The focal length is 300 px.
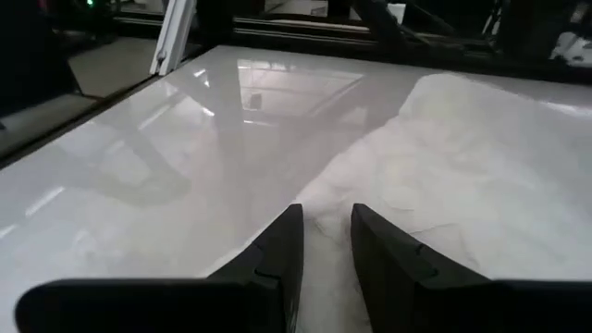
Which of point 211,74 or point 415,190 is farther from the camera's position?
point 211,74

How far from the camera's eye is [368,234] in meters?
0.085

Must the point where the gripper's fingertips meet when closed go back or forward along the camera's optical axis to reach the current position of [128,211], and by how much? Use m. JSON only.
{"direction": "forward", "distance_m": 0.030}

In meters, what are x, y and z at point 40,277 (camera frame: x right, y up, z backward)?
(-0.097, -0.041, -0.112)

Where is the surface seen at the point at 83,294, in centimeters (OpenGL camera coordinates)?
(-2.5, -1.5, -3.5)

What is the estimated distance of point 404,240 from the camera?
7.6cm

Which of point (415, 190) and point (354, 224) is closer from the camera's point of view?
point (354, 224)

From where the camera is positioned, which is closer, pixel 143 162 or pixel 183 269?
pixel 183 269

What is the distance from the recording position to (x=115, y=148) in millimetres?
175

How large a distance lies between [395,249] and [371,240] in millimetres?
11

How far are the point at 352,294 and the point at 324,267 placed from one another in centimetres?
1.5

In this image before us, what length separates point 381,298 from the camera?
76 mm

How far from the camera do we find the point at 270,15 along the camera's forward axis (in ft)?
1.196

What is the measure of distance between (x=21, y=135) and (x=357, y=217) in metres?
0.211

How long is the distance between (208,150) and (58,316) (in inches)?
5.76

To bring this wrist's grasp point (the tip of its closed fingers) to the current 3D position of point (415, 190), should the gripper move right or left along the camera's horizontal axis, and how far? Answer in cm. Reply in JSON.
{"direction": "right", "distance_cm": 5.0}

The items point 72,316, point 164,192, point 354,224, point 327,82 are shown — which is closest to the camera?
point 72,316

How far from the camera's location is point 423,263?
0.212 feet

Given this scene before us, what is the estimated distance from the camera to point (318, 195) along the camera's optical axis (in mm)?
146

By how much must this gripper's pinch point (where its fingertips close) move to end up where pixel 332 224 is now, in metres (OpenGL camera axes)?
(0.005, -0.007, -0.024)

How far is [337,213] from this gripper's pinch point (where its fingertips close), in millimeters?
30

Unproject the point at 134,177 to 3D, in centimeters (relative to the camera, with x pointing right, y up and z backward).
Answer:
(-8.6, -0.5, -15.7)

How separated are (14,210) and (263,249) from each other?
135mm

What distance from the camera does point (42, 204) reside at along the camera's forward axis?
13.8cm

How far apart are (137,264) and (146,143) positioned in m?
0.085

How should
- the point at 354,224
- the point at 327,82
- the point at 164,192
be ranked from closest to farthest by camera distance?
the point at 354,224, the point at 164,192, the point at 327,82

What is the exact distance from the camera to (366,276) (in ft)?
0.290
